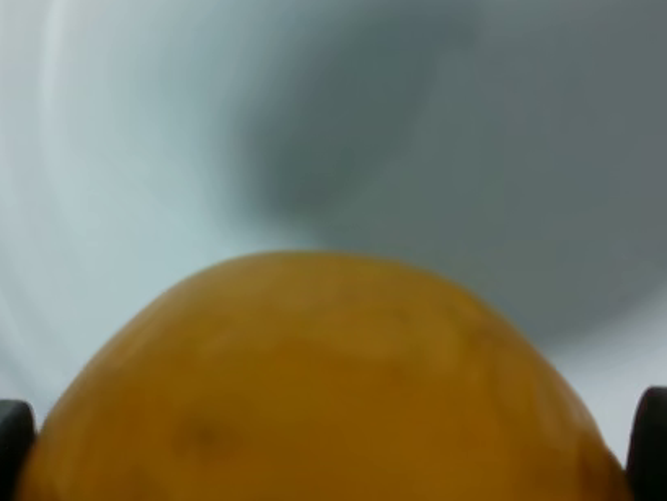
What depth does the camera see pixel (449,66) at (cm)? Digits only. 16.2
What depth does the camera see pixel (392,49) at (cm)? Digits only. 16.0
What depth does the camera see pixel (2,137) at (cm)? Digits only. 16.2
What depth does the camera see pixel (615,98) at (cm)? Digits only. 16.6
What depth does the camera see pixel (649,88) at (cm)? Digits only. 16.6
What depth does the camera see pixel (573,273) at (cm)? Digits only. 18.3
